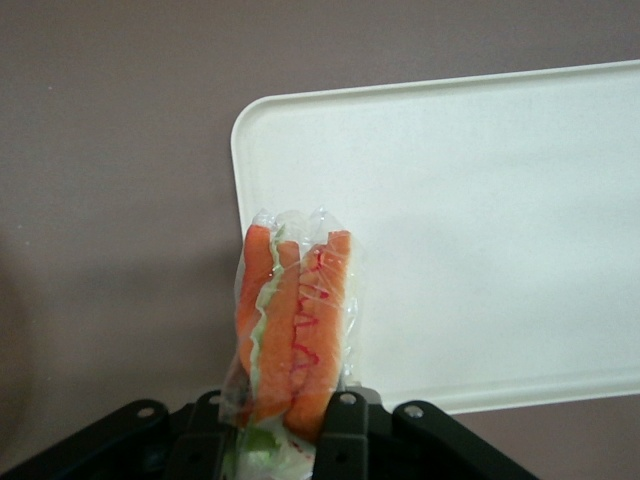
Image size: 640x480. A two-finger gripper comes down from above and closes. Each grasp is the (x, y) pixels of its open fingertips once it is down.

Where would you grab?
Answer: [[324, 73], [347, 113]]

